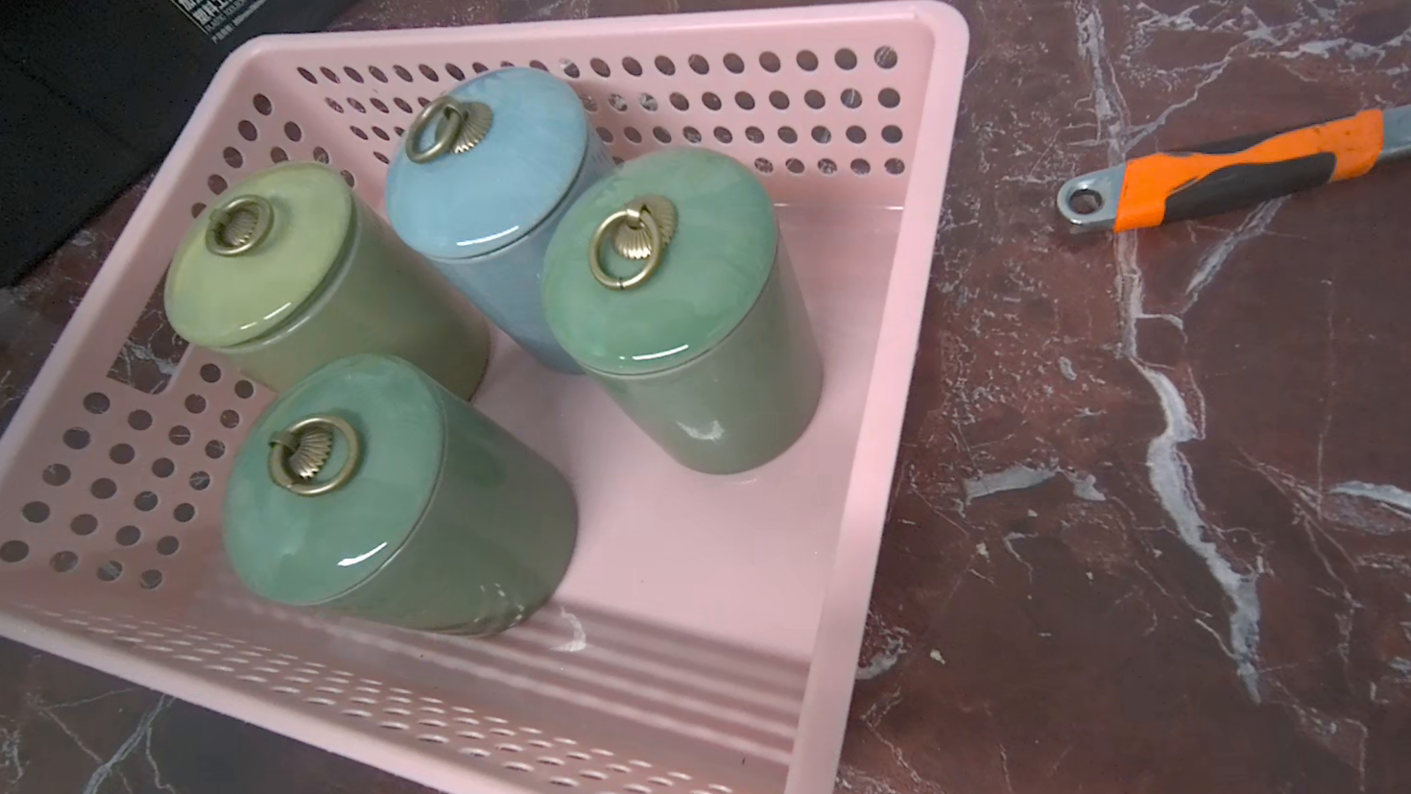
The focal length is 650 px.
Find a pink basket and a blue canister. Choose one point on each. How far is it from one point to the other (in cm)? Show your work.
Pink basket: at (640, 724), depth ≈ 24.5 cm
Blue canister: at (500, 156), depth ≈ 22.3 cm
Offset across the image ≈ 19.4 cm
Depth offset = 24.5 - 22.3 = 2.2 cm
Distance = sqrt(offset across the image^2 + depth offset^2) = sqrt(19.4^2 + 2.2^2) = 19.5 cm
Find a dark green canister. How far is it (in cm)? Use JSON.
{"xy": [673, 303], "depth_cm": 19.0}
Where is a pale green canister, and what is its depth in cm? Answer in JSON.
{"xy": [397, 516], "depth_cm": 19.4}
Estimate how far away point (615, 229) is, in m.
0.196
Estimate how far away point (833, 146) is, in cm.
27.2
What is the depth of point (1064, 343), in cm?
25.8
